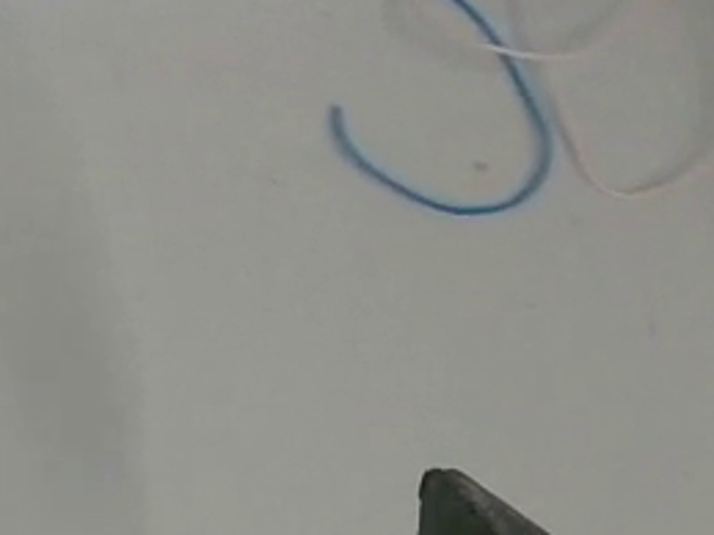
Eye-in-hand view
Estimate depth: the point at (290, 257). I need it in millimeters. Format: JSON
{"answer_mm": 324}
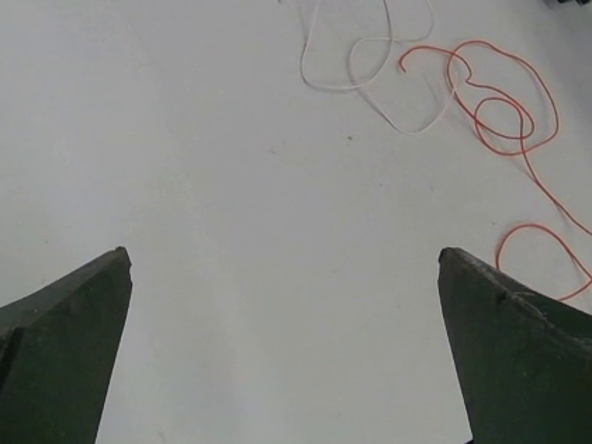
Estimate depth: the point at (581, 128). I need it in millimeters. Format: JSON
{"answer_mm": 544}
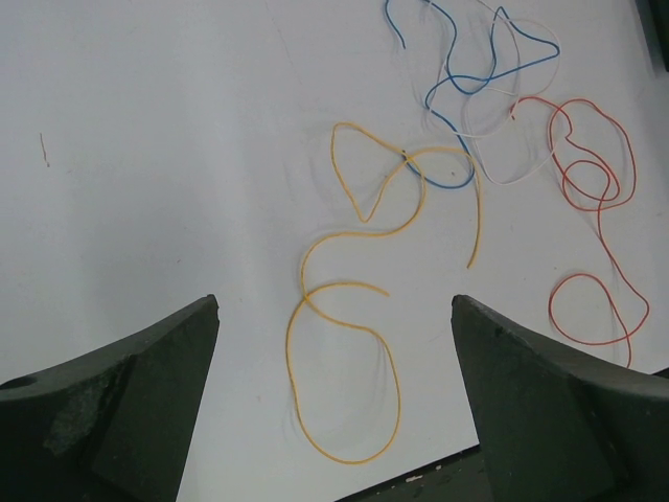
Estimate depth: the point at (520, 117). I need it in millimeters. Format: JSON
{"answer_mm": 418}
